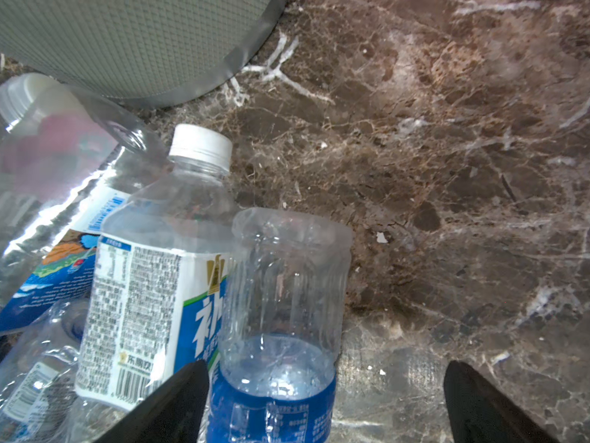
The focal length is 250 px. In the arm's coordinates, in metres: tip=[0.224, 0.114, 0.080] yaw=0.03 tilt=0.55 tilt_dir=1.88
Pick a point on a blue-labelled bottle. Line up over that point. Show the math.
Blue-labelled bottle: at (268, 330)
Where the gripper would land: (339, 322)
Gap right in the image ≈ -0.027 m
Gap up in the image ≈ 0.010 m (as if seen from straight overhead; perspective puts the point's pixel below the landing spot)
Image right, in the arm's axes = (cos(yaw), sin(yaw)) = (cos(0.03), sin(0.03)) = (1.000, 0.030)
Image up, in the arm's axes = (-sin(yaw), cos(yaw)) = (-0.030, 1.000)
Move = gap right × image right + gap up × image up = -0.027 × (1.000, 0.030) + 0.010 × (-0.030, 1.000) = (-0.027, 0.009) m
Target = tip + move = (0.224, 0.114) + (-0.027, 0.009) = (0.197, 0.123) m
Length of the move = √((-0.027)² + 0.009²) = 0.028 m
Lined up to begin with (within 0.02 m)? 0.028 ≥ 0.02, so no
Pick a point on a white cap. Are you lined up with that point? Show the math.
White cap: at (201, 144)
Where the gripper would land: (339, 322)
Gap right in the image ≈ -0.066 m
Gap up in the image ≈ 0.095 m
Image right, in the arm's axes = (cos(yaw), sin(yaw)) = (cos(0.03), sin(0.03)) = (1.000, 0.030)
Image up, in the arm's axes = (-sin(yaw), cos(yaw)) = (-0.030, 1.000)
Move = gap right × image right + gap up × image up = -0.066 × (1.000, 0.030) + 0.095 × (-0.030, 1.000) = (-0.069, 0.093) m
Target = tip + move = (0.224, 0.114) + (-0.069, 0.093) = (0.155, 0.207) m
Length of the move = √((-0.069)² + 0.093²) = 0.116 m
Lined up (within 0.02 m)? 0.116 ≥ 0.02, so no
